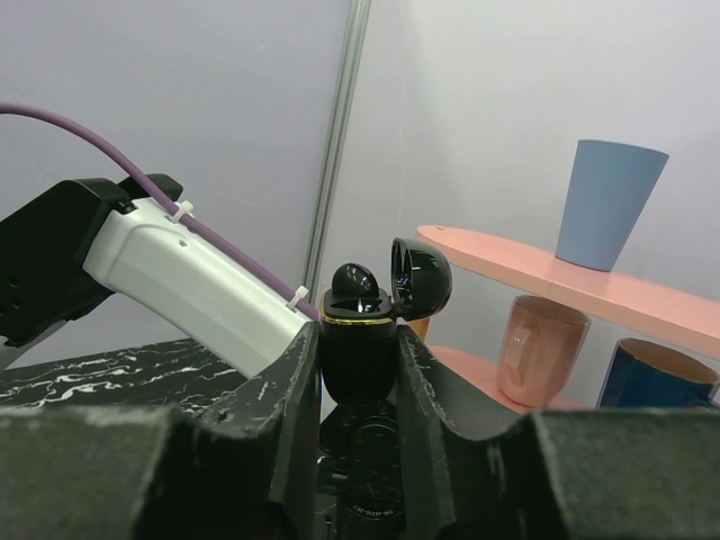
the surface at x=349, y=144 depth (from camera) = 1.008 m
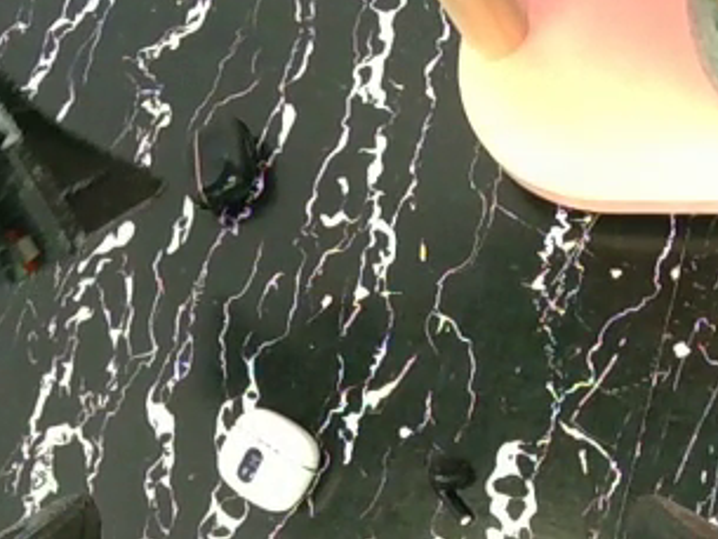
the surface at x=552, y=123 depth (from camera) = 0.446 m
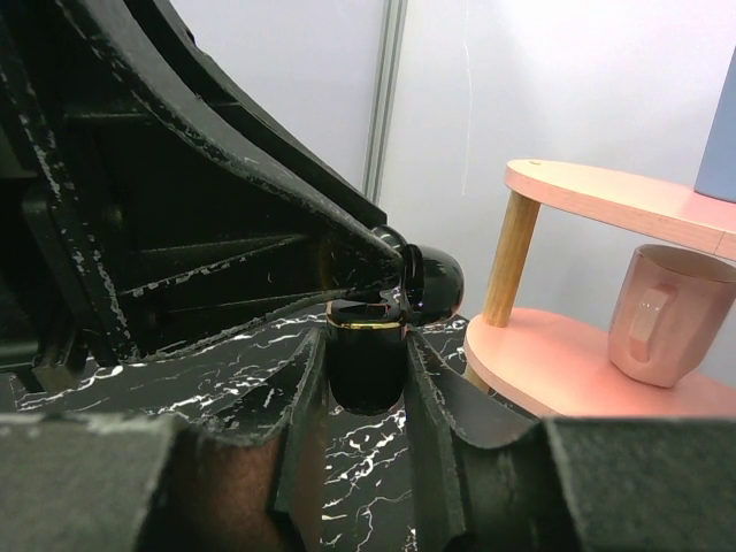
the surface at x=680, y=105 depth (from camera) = 0.559 m
